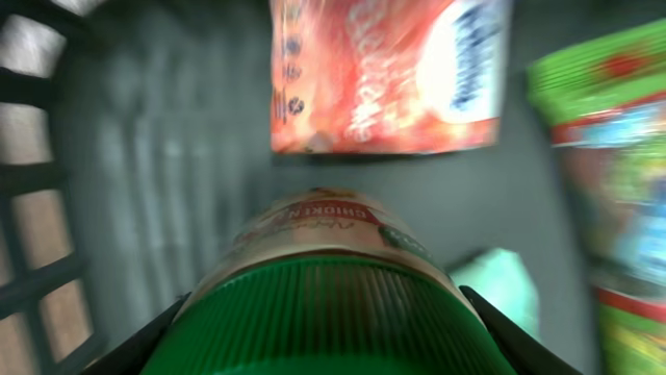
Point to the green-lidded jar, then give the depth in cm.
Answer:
(324,245), 6.9 cm

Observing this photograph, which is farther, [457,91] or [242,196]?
[242,196]

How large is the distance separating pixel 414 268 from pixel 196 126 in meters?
0.10

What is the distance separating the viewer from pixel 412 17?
102 mm

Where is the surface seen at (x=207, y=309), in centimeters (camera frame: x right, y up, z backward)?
(-2.3, -2.2, -6.1)

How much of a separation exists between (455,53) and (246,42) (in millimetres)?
74

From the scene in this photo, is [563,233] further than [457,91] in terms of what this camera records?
Yes

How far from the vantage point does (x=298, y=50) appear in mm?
104

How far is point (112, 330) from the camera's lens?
0.447 ft

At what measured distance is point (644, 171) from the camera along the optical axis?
0.12 meters

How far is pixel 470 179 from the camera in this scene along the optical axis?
139mm

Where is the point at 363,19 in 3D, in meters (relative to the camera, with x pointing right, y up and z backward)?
(0.009, 0.051, -0.102)

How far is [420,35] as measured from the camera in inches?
4.07

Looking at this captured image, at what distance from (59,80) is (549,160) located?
18.8 cm

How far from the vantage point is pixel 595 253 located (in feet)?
0.47

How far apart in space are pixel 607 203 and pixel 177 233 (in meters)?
0.17

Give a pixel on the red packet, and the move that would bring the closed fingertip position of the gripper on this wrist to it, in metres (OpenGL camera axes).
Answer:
(385, 72), offset (0.017, 0.070, -0.011)

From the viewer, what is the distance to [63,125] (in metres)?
0.12

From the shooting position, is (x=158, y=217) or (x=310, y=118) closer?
(x=310, y=118)
